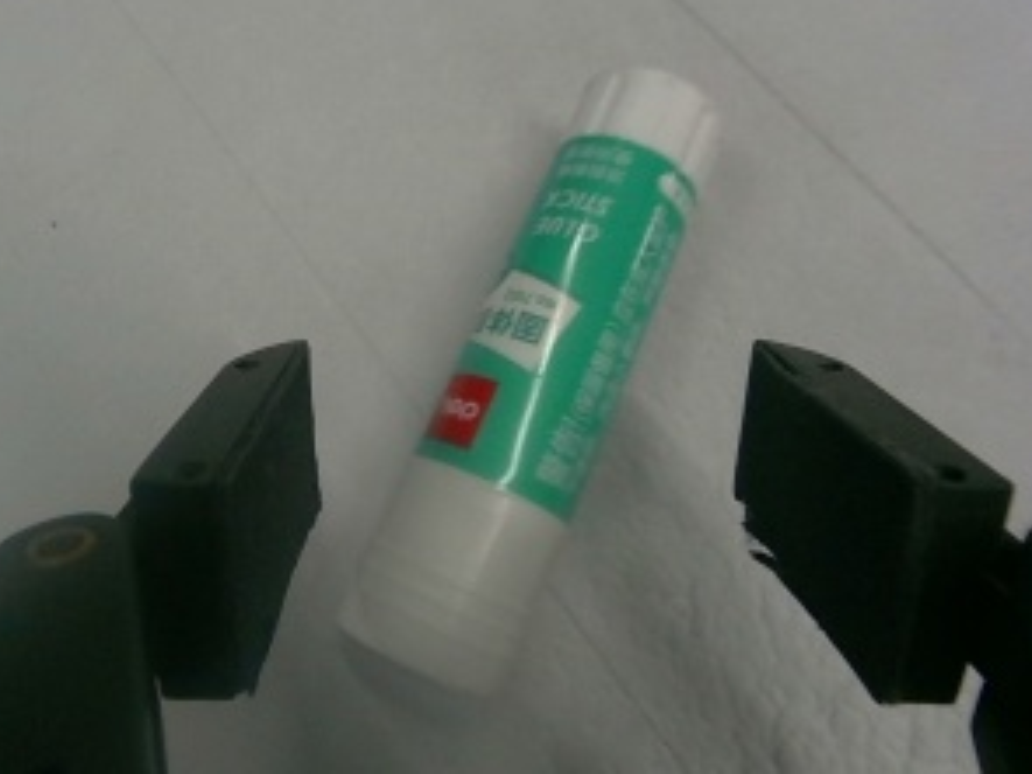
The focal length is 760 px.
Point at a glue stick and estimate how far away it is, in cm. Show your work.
Pixel: (543, 383)
Endpoints: (413, 669), (656, 72)
Span in the image = √((656 − 413)² + (669 − 72)²) = 645 px
Actual span ≈ 9.6 cm
Depth = focal length × actual span / span in the image = 760 × 9.6 / 645 = 11.3 cm
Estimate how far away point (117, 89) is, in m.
0.151
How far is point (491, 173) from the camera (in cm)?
14.4
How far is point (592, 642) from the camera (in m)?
0.120
